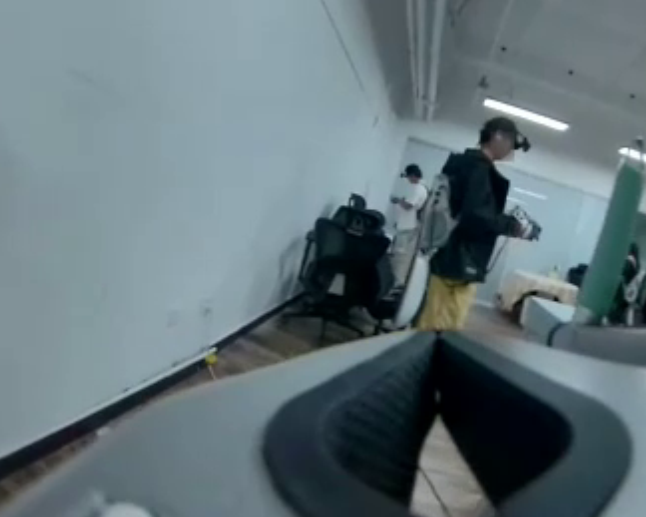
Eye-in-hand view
When you look at this picture and think about how far things are from the camera, which would you say is nearer, point (154,350) or point (228,236)?
Of the two, point (154,350) and point (228,236), the one nearest the camera is point (154,350).
Need to know if point (539,256) is further from the camera than point (567,92). True or false?
True
What distance separates point (172,218) from the camera in m?
The distance from the camera to point (172,218) comes out to 1.25 m.
Depth to point (182,162), please. Answer in m.
Point (182,162) appears at a camera distance of 1.18 m.
Find the depth of point (483,36). Answer in m.
Measured from the camera, point (483,36) is 2.73 m away.
What distance is there between point (483,36) and point (182,162) in m?
The real-world distance between point (483,36) and point (182,162) is approximately 3.79 m.
Next, the distance between point (172,218) and point (228,236). Answer in m.
Going straight from point (172,218) to point (228,236) covers 0.43 m.
